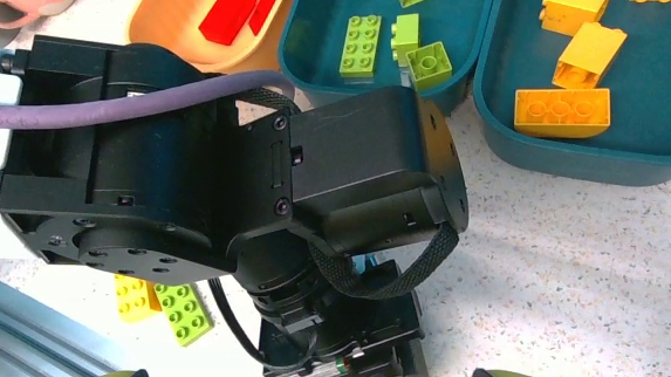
To tow the lime green lego @ (x=364, y=29) over to the yellow-orange studded plastic brick @ (x=586, y=60), which way should the robot drag it, left or right? right
Hauling the yellow-orange studded plastic brick @ (x=586, y=60) over to the lime green lego @ (x=364, y=29), which side of the yellow-orange studded plastic brick @ (x=586, y=60) is the leading side, right or left? left
